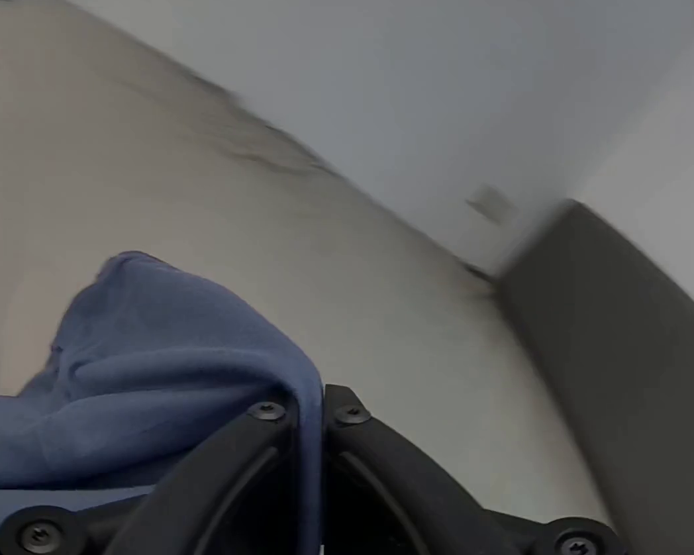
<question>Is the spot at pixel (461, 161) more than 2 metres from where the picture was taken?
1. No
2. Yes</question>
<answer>1.</answer>
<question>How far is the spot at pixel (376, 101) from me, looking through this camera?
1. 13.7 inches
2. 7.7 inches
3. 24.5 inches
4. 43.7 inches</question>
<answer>4.</answer>
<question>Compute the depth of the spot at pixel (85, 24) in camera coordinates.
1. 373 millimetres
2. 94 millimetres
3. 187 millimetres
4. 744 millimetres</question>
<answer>4.</answer>
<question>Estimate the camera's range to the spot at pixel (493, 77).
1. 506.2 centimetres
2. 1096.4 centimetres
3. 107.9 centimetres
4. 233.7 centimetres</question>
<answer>3.</answer>
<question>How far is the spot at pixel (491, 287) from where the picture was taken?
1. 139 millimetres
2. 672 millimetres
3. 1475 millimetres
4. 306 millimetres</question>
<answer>3.</answer>
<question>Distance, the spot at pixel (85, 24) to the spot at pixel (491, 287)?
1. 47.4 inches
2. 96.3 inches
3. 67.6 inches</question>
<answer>3.</answer>
